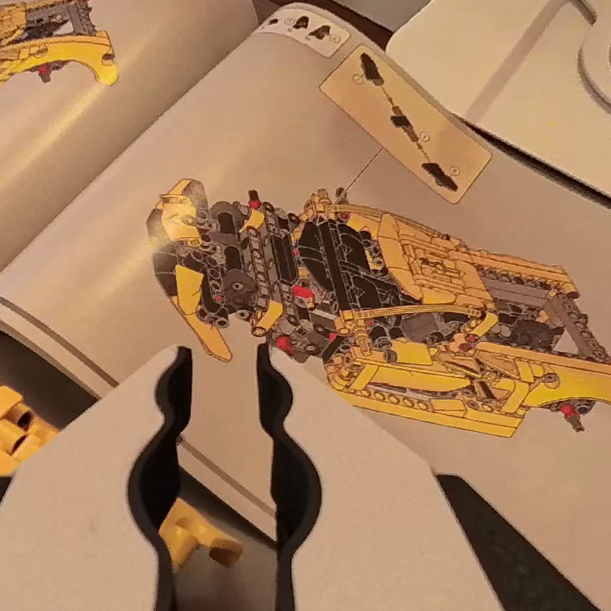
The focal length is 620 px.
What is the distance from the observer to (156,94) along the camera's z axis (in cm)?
27.4

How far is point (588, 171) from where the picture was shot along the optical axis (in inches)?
11.43

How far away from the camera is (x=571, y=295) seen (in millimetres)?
255

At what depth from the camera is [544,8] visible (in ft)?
1.15

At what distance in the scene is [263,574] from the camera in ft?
0.60
